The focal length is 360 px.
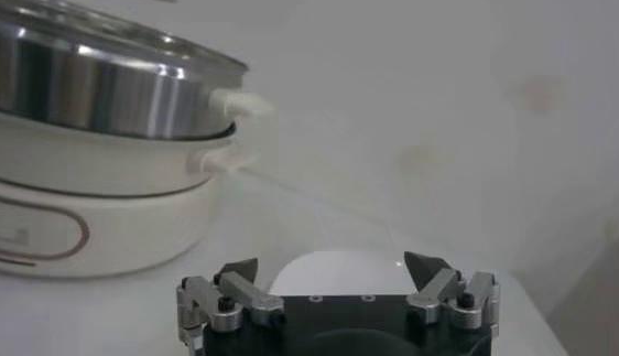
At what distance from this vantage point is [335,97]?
66.8cm

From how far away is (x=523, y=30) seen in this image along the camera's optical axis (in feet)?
1.89

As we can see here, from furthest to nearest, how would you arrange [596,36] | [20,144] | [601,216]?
[601,216], [596,36], [20,144]

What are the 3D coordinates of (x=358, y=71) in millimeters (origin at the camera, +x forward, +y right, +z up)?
(648, 88, 191)

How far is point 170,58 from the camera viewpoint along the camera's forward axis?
295 millimetres

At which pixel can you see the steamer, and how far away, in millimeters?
[83, 85], 268 millimeters

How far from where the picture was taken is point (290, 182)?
2.380 feet

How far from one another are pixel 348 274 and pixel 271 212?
188 mm

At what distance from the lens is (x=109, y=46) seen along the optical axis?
267 mm

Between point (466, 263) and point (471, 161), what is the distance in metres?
0.19

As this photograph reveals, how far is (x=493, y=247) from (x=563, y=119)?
257 millimetres

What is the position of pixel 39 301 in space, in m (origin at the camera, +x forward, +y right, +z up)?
(0.309, -0.229, -0.104)

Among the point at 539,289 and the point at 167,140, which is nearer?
the point at 167,140

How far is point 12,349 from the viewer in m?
0.27

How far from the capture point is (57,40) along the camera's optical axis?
253 mm

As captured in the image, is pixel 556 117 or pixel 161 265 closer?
pixel 161 265

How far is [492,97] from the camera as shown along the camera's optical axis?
24.09 inches

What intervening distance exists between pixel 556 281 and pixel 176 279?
2.241 ft
